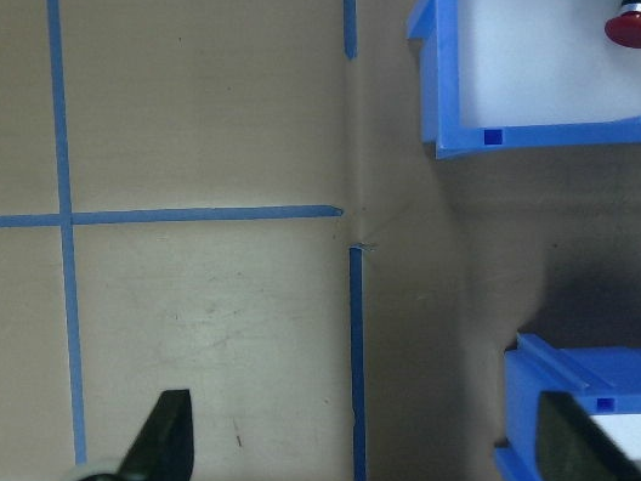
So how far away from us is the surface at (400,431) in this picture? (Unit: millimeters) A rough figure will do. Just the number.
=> 476
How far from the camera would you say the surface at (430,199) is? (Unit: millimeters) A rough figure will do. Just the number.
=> 453
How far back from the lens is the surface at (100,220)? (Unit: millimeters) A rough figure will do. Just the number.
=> 462
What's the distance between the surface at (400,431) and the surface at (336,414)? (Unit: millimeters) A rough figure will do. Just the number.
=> 54
